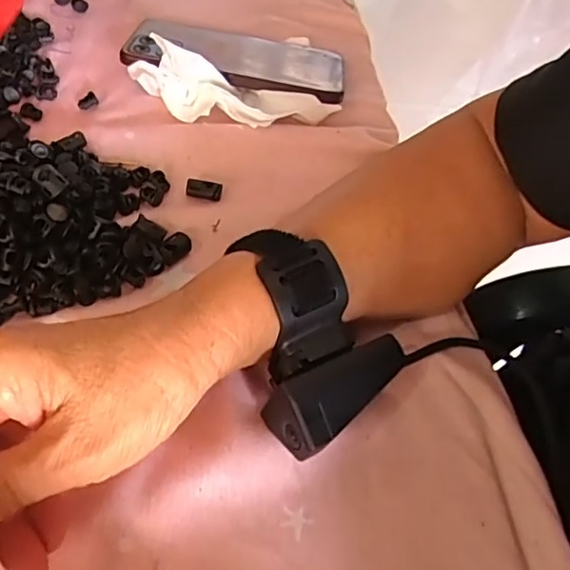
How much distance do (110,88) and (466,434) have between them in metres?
0.309

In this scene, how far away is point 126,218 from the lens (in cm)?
31.6

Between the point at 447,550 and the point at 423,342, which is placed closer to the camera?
the point at 447,550

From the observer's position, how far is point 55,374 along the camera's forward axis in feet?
0.636

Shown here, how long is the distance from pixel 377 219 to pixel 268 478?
133mm

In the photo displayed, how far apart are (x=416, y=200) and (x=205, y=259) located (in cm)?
12.2

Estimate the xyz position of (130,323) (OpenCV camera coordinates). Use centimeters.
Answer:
(-6.2, 1.5, 21.6)

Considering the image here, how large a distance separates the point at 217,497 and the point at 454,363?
0.144 m

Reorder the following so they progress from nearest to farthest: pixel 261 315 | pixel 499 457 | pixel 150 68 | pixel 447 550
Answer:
1. pixel 261 315
2. pixel 447 550
3. pixel 499 457
4. pixel 150 68

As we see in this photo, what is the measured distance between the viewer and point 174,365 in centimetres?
21.2

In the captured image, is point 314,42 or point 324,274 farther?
point 314,42

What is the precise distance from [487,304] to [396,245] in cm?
12.8

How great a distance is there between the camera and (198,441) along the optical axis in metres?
0.261

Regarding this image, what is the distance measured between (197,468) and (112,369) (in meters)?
0.077

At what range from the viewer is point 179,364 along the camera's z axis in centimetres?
21.3

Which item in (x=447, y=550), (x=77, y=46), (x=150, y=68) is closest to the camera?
(x=447, y=550)

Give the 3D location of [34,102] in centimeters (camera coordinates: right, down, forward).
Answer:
(-17.4, -12.7, 35.3)

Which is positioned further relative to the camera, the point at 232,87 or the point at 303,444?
the point at 232,87

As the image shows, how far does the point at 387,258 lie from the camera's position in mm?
280

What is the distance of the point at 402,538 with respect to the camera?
0.879 feet

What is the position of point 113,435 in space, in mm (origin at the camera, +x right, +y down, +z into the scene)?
(-62, 54, 198)

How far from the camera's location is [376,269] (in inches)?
11.00

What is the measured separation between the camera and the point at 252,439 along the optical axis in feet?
0.864
